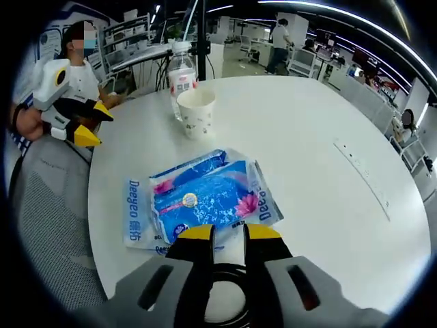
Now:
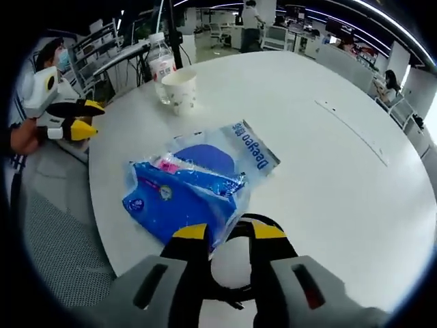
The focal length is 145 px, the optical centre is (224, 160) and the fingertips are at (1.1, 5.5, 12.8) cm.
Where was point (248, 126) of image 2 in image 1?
[259, 170]
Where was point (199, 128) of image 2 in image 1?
[209, 158]
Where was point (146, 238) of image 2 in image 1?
[138, 258]
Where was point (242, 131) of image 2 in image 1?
[252, 174]
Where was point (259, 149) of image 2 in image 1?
[265, 200]
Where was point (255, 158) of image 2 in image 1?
[259, 208]
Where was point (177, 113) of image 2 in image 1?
[189, 136]
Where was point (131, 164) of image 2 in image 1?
[132, 184]
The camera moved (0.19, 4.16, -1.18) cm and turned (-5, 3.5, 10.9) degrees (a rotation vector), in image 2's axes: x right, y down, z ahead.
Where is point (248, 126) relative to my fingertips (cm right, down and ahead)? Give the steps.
Match in image 1: (259, 170)
Lens distortion: small
Corrected for the turn = (259, 170) rotated by (5, -3.5, -10.9) degrees = (250, 151)
Disparity in y = 151 - 126 = 25 px
Pixels from centre = 151 - 160 = -9 px
Depth = (focal length × move down - pixels from centre × move ahead) / disparity = (145 × 4.16 - (-9) × (-1.18)) / 25 = (603.2 - 10.62) / 25 = 592.58 / 25 = 23.7 cm
Right of the camera ≈ 4.1 cm
Down from the camera ≈ -5.6 cm
Offset = (right, down, depth) - fingertips = (4.1, -5.6, 23.7) - (1.1, 5.5, 12.8) = (3.0, -11.1, 10.9) cm
Between the fingers? no
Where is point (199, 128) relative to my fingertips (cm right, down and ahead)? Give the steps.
Match in image 1: (209, 158)
Lens distortion: too large to triangulate
Depth by eye ≈ 26.0 cm
Right of the camera ≈ -4.6 cm
Down from the camera ≈ -5.9 cm
Offset = (right, down, depth) - fingertips = (-4.6, -5.9, 26.0) - (1.1, 5.5, 12.8) = (-5.7, -11.4, 13.2) cm
Between the fingers? no
